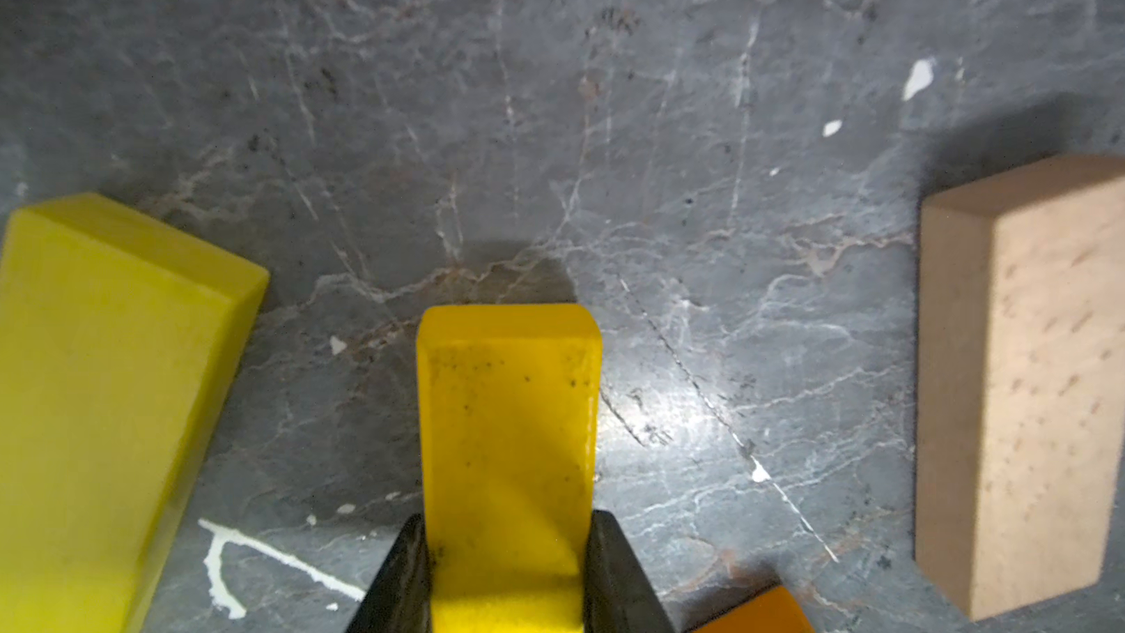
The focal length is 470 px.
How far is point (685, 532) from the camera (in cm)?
10.5
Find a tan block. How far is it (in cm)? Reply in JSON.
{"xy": [1038, 380], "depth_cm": 8.3}
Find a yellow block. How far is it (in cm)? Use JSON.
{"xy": [507, 417], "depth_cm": 7.0}
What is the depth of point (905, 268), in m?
0.090
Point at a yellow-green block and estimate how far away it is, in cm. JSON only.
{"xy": [83, 453], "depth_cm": 7.3}
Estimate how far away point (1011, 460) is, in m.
0.088
